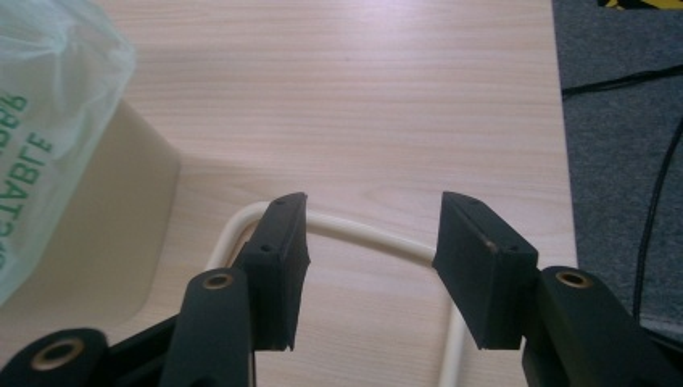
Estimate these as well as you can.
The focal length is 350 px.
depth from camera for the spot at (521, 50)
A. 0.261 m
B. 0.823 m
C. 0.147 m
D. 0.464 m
A
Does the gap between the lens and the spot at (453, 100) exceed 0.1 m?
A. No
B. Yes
B
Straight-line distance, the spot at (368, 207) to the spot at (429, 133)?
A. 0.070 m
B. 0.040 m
A
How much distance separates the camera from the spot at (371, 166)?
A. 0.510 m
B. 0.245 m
B
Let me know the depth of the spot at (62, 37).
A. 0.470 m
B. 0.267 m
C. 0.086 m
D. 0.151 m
D
